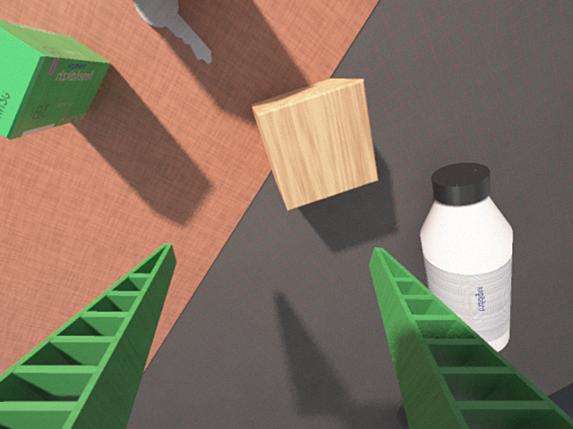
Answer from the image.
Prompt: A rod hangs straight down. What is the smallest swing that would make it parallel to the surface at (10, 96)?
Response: 90 degrees

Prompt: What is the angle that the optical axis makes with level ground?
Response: 63 degrees

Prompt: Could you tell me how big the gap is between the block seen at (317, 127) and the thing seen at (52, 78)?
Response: 70 millimeters

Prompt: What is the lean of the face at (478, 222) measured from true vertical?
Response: 64 degrees

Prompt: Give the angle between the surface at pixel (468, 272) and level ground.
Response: 32 degrees

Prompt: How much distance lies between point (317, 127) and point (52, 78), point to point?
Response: 99 millimeters

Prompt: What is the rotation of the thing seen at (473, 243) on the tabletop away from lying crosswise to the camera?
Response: 70 degrees

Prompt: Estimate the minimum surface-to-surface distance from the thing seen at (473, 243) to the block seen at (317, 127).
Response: 49 millimeters

